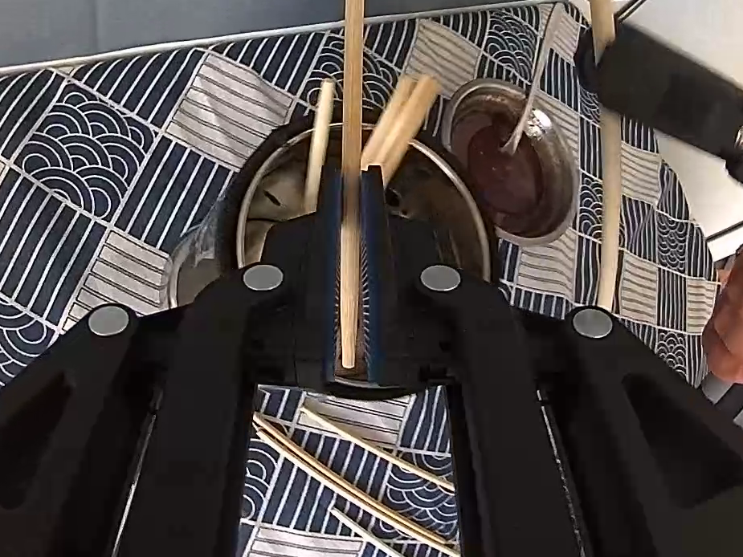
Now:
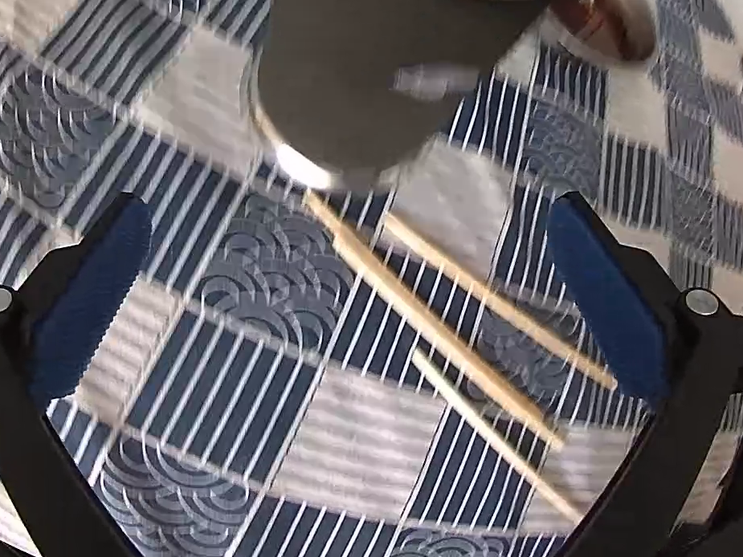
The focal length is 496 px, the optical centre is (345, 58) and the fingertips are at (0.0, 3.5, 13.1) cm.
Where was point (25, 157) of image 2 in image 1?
out of view
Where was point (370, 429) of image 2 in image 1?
out of view
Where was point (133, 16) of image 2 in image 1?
[46, 213]
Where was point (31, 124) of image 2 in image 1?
out of view
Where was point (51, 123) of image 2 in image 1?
out of view
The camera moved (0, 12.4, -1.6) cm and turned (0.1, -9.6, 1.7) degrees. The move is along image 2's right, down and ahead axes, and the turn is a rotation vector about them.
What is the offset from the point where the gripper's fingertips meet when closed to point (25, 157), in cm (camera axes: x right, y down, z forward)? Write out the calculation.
Same point in image 1: out of view, so can't triangulate
Estimated depth ≈ 21.8 cm
Right of the camera ≈ -16.9 cm
Down from the camera ≈ 5.3 cm
Offset = (right, down, depth) - fingertips = (-16.9, 5.3, 21.8) - (0.0, 3.5, 13.1) = (-16.9, 1.8, 8.7) cm
Between the fingers? no
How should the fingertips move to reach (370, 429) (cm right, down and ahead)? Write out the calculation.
Same point in image 1: out of view, so can't triangulate
Estimated depth ≈ 19.3 cm
Right of the camera ≈ 1.2 cm
Down from the camera ≈ 18.3 cm
Offset = (right, down, depth) - fingertips = (1.2, 18.3, 19.3) - (0.0, 3.5, 13.1) = (1.2, 14.8, 6.2) cm
Between the fingers? no
